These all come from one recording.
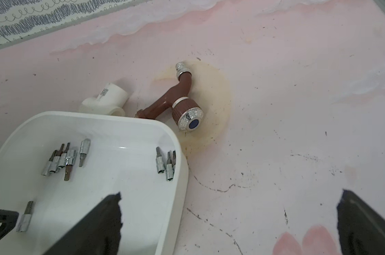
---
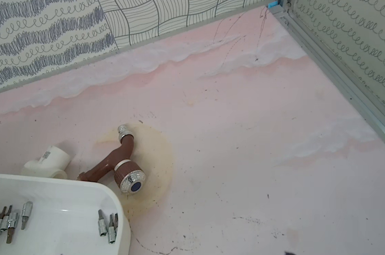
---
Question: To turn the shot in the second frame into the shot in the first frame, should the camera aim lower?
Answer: yes

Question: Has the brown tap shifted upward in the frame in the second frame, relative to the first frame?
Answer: no

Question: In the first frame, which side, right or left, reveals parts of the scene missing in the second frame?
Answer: left

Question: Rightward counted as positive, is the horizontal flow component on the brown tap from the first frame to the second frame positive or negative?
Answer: negative

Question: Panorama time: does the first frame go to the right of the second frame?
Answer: no

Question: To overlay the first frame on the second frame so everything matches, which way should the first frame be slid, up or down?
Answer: down

